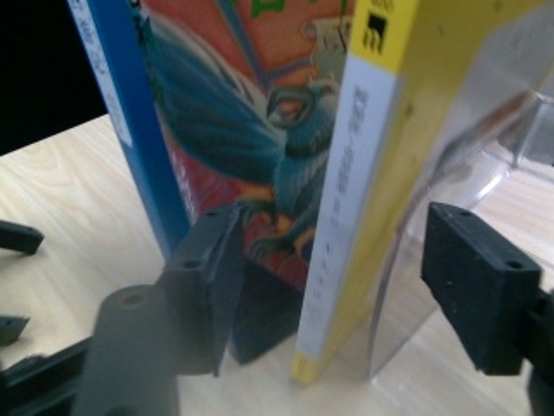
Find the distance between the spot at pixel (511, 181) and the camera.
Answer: That's 13.8 inches.
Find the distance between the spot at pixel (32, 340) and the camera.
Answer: That's 10.4 inches.
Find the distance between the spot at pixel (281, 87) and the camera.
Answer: That's 5.9 inches.
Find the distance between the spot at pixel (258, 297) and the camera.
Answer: That's 8.3 inches.
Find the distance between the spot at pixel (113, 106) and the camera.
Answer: That's 7.5 inches.
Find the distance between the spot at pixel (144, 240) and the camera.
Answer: That's 12.9 inches.
